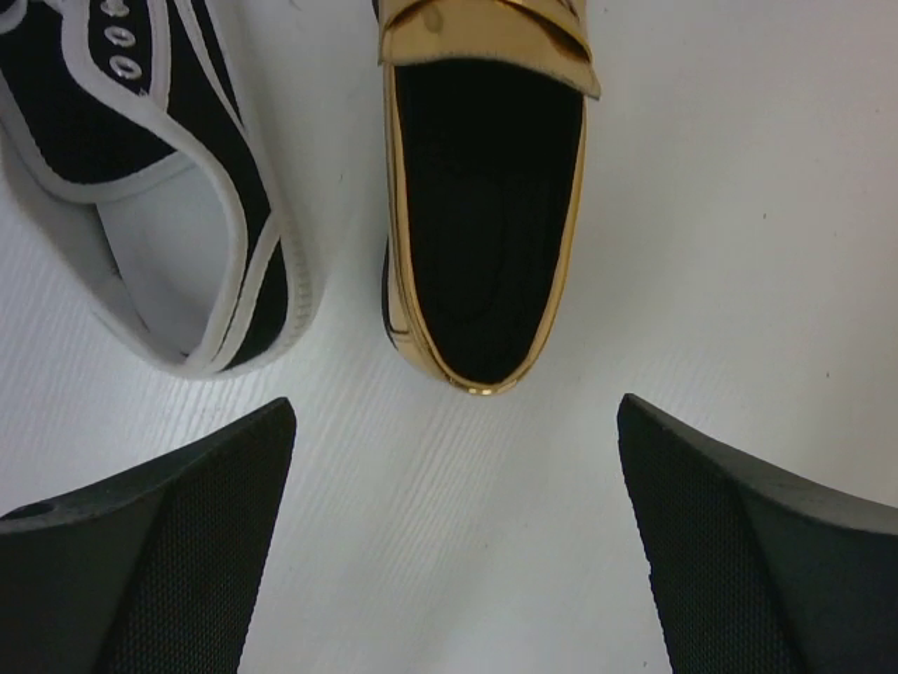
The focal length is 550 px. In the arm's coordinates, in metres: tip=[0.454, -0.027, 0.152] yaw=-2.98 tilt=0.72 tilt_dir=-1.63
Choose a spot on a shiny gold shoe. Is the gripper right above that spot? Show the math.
Shiny gold shoe: at (487, 77)
Going straight down, the gripper lands at: (427, 369)
Offset right in the image ≈ 0.026 m
Offset up in the image ≈ 0.102 m
Image right, in the arm's axes = (cos(yaw), sin(yaw)) = (cos(-2.98), sin(-2.98)) = (-0.987, -0.161)
Image up, in the arm's axes = (-sin(yaw), cos(yaw)) = (0.161, -0.987)
Move = offset right * image right + offset up * image up = 0.026 * (-0.987, -0.161) + 0.102 * (0.161, -0.987) = (-0.009, -0.105) m
Target = tip + move = (0.454, -0.027) + (-0.009, -0.105) = (0.445, -0.132) m
Length of the move = sqrt((-0.009)^2 + (-0.105)^2) = 0.105 m
Lined up (within 0.02 m)? 0.105 >= 0.02, so no
